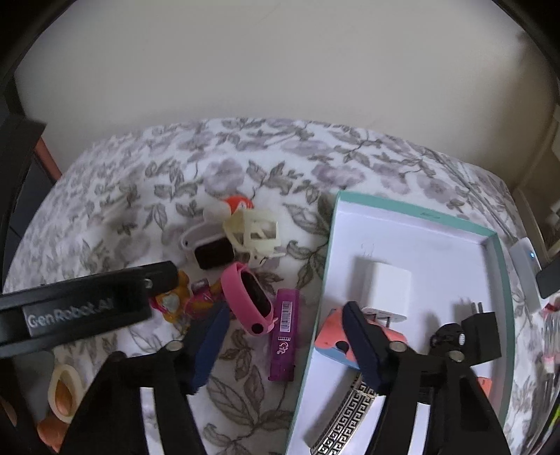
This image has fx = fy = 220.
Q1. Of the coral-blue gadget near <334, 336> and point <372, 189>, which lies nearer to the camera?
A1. coral-blue gadget near <334, 336>

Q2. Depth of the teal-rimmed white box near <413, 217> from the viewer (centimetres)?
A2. 21.1

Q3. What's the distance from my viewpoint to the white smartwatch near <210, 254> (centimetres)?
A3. 19.4

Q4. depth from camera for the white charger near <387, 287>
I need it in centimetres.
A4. 15.8

